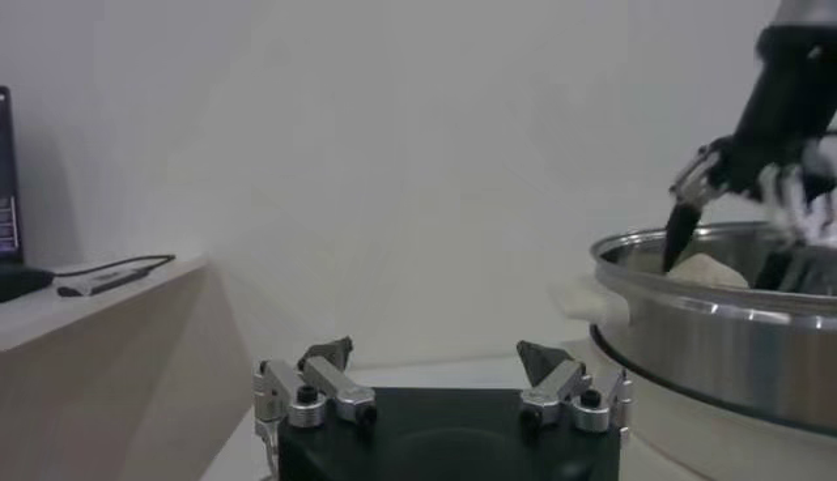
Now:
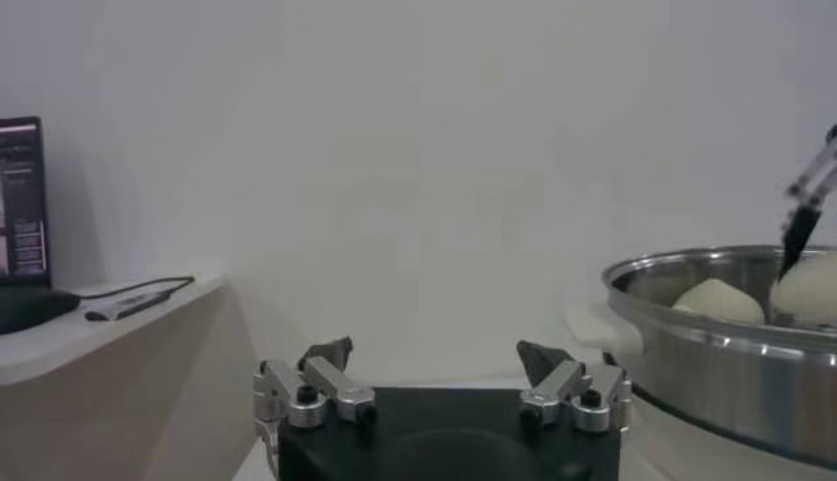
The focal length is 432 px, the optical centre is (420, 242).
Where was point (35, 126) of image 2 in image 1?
[4, 96]
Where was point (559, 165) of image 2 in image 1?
[548, 143]
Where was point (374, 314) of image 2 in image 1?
[360, 294]
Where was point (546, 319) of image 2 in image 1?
[533, 299]
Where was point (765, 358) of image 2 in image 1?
[752, 323]
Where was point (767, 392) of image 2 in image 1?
[753, 358]
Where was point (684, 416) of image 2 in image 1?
[670, 385]
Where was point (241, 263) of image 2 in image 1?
[223, 242]
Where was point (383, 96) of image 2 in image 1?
[370, 70]
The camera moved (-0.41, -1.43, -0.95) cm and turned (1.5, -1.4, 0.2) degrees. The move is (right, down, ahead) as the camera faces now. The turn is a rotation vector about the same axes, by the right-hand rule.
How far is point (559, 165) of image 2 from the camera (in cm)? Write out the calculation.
Match in image 1: (548, 143)
Lens distortion: small
With the camera's turn undone = (548, 143) rotated by (-1.5, 1.4, -0.2) degrees = (558, 154)
Parallax in y = 154 - 165 = -11 px
Pixels from centre = 154 - 242 = -88 px
Depth = (focal length · move down - pixels from centre · move ahead) / parallax = (432 · (-1.43) - (-88) · (-0.95)) / (-11) = (-617.76 - 83.6) / (-11) = -701.36 / (-11) = 63.8 cm
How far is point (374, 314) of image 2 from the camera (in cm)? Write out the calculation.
Match in image 1: (360, 294)
Lens distortion: small
With the camera's turn undone = (360, 294) rotated by (-1.5, 1.4, -0.2) degrees = (371, 306)
Parallax in y = 306 - 314 = -8 px, too small to triangulate
Estimated depth ≈ 69.2 cm
